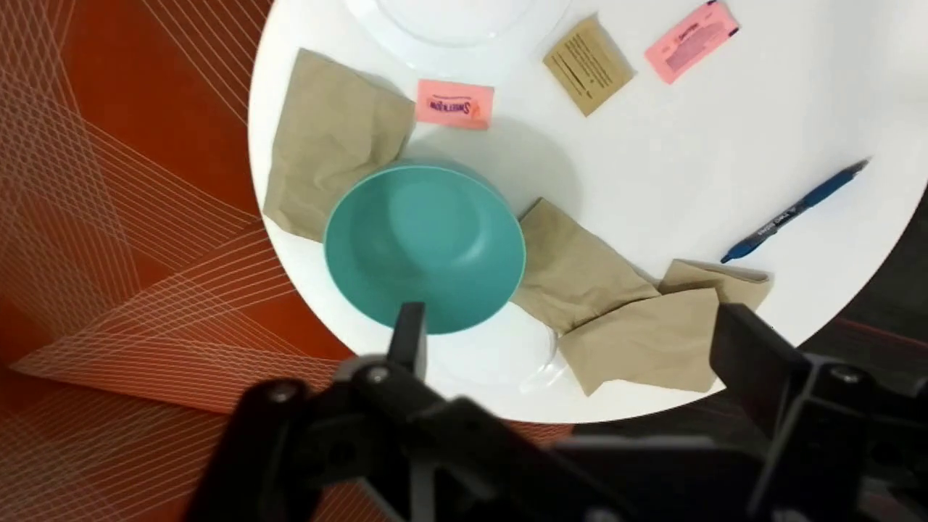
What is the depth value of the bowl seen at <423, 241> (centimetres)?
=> Around 50.9 centimetres.
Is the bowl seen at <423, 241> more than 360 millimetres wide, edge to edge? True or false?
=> False.
